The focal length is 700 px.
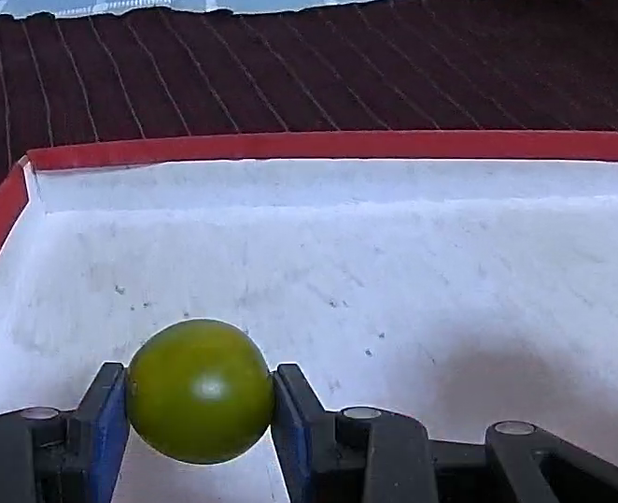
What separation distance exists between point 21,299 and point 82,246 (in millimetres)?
37

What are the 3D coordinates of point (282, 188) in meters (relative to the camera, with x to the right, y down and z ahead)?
(-0.011, -0.027, 0.299)

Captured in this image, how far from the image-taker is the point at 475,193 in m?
0.31

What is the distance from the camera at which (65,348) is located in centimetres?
24.4

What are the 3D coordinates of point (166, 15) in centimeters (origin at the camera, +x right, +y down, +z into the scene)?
(-9.7, -16.6, 46.5)

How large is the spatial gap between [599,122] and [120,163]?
10.31 inches

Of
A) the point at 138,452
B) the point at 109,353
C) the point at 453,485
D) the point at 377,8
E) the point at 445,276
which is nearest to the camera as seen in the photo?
the point at 453,485

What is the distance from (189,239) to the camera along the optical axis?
0.29 metres

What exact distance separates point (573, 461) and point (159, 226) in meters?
0.23

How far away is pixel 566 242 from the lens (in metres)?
0.29

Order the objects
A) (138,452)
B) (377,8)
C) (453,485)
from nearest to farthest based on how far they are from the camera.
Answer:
(453,485) < (138,452) < (377,8)

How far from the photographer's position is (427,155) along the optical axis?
0.969 feet

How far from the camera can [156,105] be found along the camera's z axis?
0.38 metres

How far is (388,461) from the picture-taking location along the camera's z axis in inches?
3.55

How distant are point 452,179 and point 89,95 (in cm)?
21.8

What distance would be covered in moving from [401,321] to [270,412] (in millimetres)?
128

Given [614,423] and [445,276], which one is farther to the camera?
[445,276]

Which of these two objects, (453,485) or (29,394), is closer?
(453,485)

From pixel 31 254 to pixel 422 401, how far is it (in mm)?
167

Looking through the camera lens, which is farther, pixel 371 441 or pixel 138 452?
pixel 138 452

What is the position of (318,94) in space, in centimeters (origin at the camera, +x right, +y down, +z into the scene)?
(0.7, -8.8, 38.7)

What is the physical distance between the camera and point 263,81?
39.7 cm

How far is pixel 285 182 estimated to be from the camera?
0.976 feet
